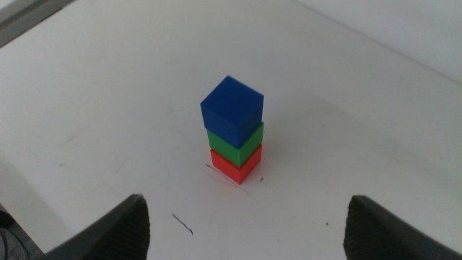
Operator: Can you tell me the distance from the gripper's fingers to the red cube seen at (235, 165)?
Robot: Close to 300 mm.
Operator: Estimate how far from the lens the blue cube seen at (232, 108) is.
Robot: Maybe 341 mm.
Operator: Along the gripper's pointing direction, would the green cube seen at (236, 144) lie beyond a 300 mm advance?
Robot: no
